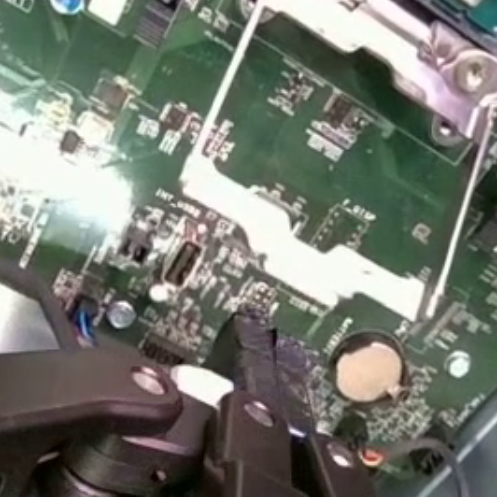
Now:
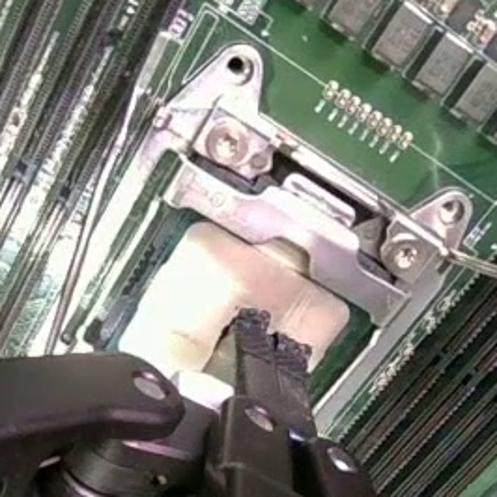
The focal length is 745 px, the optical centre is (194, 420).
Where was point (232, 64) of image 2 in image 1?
out of view
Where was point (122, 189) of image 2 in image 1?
out of view
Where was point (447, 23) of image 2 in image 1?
out of view
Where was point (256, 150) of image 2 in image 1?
out of view
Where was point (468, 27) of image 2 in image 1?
out of view
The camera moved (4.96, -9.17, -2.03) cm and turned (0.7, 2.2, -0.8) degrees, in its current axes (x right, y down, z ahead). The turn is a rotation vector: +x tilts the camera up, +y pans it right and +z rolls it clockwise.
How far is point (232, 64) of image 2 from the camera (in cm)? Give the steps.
In image 1: out of view, so can't triangulate
Estimated depth ≈ 14.9 cm
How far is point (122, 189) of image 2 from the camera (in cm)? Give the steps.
In image 1: out of view, so can't triangulate
Estimated depth ≈ 16.0 cm
